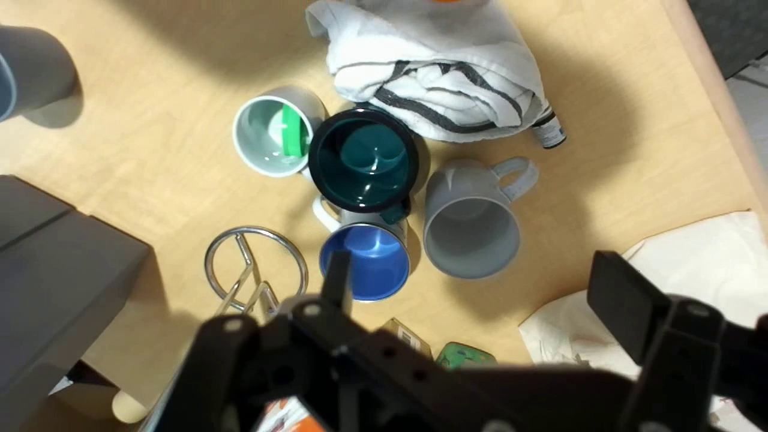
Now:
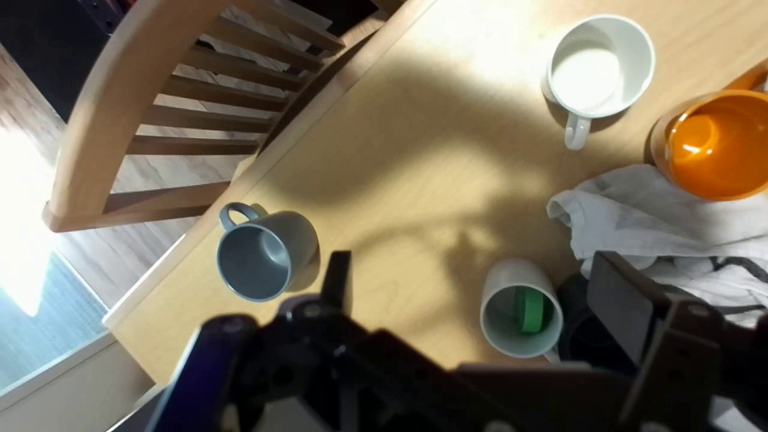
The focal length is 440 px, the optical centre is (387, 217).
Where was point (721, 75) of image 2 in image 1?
out of view
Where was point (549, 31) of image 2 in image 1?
out of view
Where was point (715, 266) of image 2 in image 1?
[442, 73]
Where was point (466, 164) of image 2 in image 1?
out of view
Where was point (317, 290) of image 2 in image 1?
[85, 125]
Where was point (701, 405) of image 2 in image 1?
on the gripper
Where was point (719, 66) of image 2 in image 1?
out of view
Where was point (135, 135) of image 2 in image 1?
out of view
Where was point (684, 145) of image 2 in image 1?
out of view
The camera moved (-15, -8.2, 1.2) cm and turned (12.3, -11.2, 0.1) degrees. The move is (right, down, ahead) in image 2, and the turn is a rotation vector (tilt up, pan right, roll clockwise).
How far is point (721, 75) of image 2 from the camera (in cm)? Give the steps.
Match in image 1: out of view, so can't triangulate
Depth by eye ≈ 41.2 cm
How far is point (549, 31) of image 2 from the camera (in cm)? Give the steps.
Match in image 1: out of view, so can't triangulate
Depth by eye ≈ 43.4 cm
